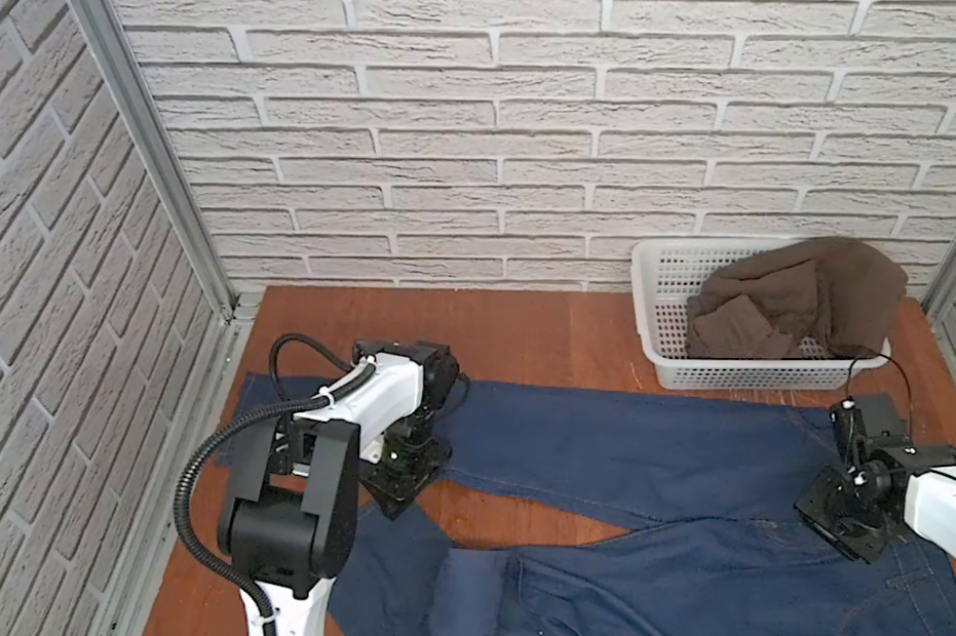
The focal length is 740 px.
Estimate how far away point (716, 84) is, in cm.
100.2
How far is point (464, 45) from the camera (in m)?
0.95
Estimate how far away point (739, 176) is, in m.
1.11
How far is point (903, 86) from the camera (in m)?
1.00
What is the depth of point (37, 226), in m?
0.81
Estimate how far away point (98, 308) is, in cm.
92.4
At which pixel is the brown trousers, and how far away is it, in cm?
(816, 296), 113.0 cm
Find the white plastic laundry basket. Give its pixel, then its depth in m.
(667, 274), 1.231 m
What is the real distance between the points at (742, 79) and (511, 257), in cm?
44.4
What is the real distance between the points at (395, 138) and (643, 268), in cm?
42.1
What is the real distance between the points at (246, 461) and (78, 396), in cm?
43.7
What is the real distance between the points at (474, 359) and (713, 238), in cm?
43.2
